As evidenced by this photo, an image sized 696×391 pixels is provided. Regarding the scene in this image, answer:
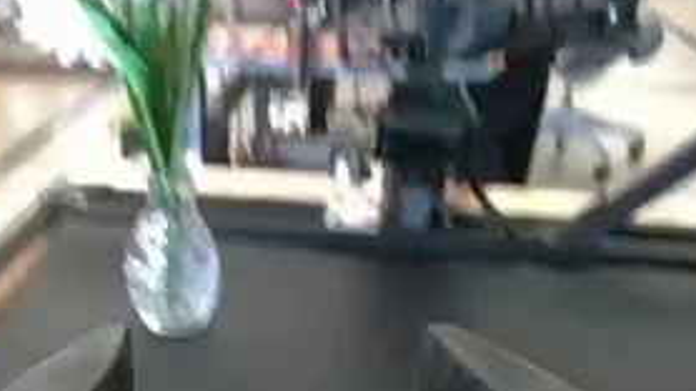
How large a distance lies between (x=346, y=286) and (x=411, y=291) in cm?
5.5

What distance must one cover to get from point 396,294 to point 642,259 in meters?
0.229

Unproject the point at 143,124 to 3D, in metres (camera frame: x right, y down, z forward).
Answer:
(-0.144, -0.050, 0.560)

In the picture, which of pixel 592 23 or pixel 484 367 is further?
pixel 592 23

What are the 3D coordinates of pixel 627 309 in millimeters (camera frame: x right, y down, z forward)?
(221, 93, 697)

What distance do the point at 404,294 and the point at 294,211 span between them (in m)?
0.166

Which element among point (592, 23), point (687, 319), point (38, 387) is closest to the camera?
point (38, 387)

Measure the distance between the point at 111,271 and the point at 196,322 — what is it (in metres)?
0.129

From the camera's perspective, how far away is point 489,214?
80.6cm

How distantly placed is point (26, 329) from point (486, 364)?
0.594m

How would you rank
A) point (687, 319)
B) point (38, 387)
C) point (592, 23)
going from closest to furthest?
point (38, 387) < point (592, 23) < point (687, 319)

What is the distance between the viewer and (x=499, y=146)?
212.7 cm

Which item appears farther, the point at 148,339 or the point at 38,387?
the point at 148,339

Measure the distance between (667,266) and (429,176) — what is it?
22.1cm

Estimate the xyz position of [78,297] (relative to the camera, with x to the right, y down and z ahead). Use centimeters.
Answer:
(-22.9, 8.6, 66.4)

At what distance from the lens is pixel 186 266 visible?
610 mm

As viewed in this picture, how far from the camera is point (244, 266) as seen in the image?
0.727 metres

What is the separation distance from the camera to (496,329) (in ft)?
2.149

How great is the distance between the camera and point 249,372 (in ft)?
1.898

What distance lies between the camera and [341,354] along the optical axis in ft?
1.990

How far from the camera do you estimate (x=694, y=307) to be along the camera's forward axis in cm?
70.4

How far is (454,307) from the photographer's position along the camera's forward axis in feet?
2.247
